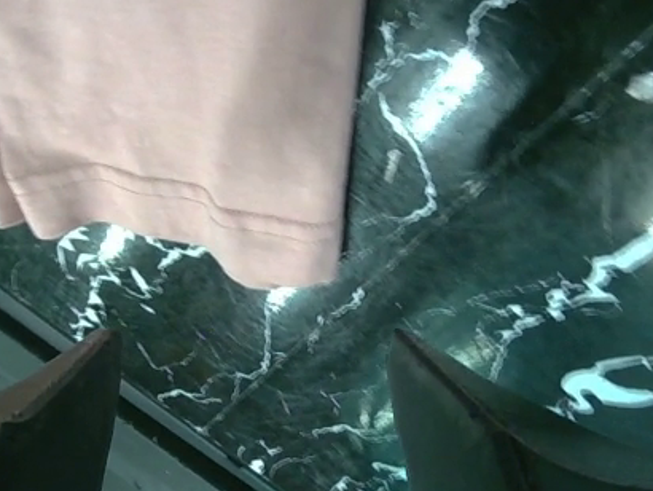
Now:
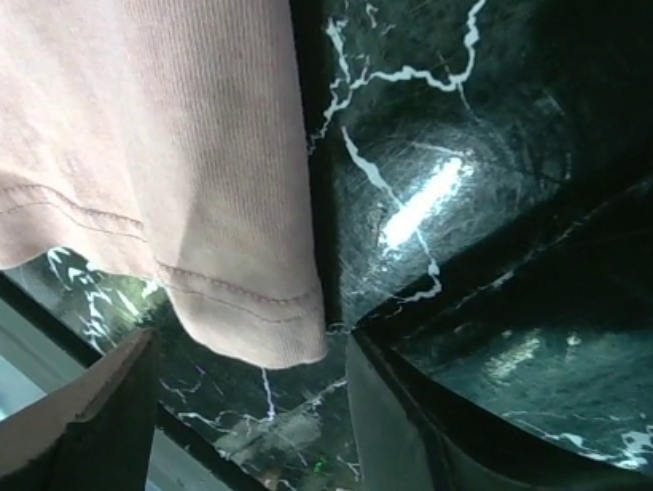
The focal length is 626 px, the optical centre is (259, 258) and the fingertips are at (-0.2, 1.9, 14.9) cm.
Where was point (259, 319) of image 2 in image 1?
[299, 243]
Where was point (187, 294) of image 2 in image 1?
[239, 232]
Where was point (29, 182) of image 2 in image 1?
[88, 161]
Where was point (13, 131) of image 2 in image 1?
[94, 114]
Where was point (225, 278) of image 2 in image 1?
[276, 213]
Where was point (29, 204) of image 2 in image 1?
[82, 181]
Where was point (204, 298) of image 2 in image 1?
[254, 234]
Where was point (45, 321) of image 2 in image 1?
[17, 327]
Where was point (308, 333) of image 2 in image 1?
[331, 254]
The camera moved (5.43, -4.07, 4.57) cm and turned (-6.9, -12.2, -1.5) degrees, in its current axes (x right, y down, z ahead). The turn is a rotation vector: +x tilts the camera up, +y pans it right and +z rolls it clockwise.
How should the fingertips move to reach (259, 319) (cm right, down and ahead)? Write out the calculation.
Match in image 1: (299, 243)
Lens distortion: small
Without the rotation = (299, 243) rotated by (6.9, 12.2, 1.5) degrees = (440, 168)
Disparity in x = 440 - 259 = 181 px
Pixels from centre = 440 - 259 = 181 px
Depth = (focal length × move right - pixels from centre × move ahead) / disparity = (626 × 5.43 - 181 × 4.57) / 181 = (3399.18 - 827.17) / 181 = 2572.01 / 181 = 14.2 cm
Right of the camera = (x - centre x) × depth / focal length = (259 - 259) × 14.2 / 626 = 0.0 cm
Down from the camera = (y - centre y) × depth / focal length = (319 - 258) × 14.2 / 626 = 1.4 cm
Offset = (right, down, depth) - fingertips = (0.0, 1.4, 14.2) - (-0.2, 1.9, 14.9) = (0.2, -0.5, -0.7) cm
Between the fingers? yes
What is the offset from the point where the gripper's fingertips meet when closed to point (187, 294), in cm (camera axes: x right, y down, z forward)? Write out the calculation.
Match in image 1: (239, 232)
Lens distortion: small
Without the rotation = (239, 232) rotated by (6.9, 12.2, 1.5) degrees = (376, 156)
Disparity in x = 376 - 187 = 189 px
Pixels from centre = 376 - 259 = 117 px
Depth = (focal length × move right - pixels from centre × move ahead) / disparity = (626 × 5.43 - 117 × 4.57) / 189 = (3399.18 - 534.69) / 189 = 2864.49 / 189 = 15.2 cm
Right of the camera = (x - centre x) × depth / focal length = (187 - 259) × 15.2 / 626 = -1.7 cm
Down from the camera = (y - centre y) × depth / focal length = (294 - 258) × 15.2 / 626 = 0.9 cm
Offset = (right, down, depth) - fingertips = (-1.7, 0.9, 15.2) - (-0.2, 1.9, 14.9) = (-1.5, -1.0, 0.3) cm
Between the fingers? maybe
